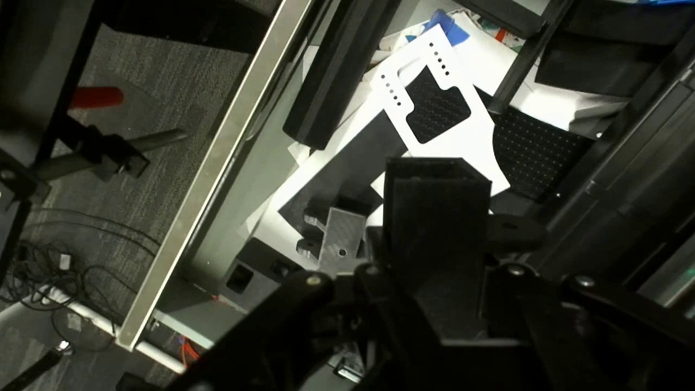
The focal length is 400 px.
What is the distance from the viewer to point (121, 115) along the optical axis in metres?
1.11

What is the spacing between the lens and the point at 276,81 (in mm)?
295

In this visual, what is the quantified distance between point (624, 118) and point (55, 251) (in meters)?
1.52

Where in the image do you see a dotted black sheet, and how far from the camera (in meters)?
(537, 152), 0.335 meters

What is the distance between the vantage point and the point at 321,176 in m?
0.36

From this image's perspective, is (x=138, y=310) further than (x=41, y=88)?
Yes

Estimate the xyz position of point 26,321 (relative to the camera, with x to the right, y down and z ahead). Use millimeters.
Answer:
(-1096, 420, 1354)

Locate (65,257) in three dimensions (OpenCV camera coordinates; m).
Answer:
(-0.880, 0.185, 1.235)

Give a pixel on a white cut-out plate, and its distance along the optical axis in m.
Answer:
[478, 146], 0.334 m

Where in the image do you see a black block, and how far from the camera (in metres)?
(440, 217), 0.137 metres

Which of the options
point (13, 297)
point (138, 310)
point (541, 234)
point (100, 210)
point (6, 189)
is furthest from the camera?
point (13, 297)

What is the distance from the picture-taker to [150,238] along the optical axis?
3.998ft

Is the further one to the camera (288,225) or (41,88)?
(288,225)

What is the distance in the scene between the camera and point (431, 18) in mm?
318

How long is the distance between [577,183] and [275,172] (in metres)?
0.25

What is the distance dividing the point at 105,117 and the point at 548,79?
1.18 m

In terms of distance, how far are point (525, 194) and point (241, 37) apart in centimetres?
57.2

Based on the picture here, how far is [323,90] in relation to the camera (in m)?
0.30

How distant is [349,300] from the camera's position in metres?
0.12

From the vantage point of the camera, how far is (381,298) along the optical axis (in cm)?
10.4
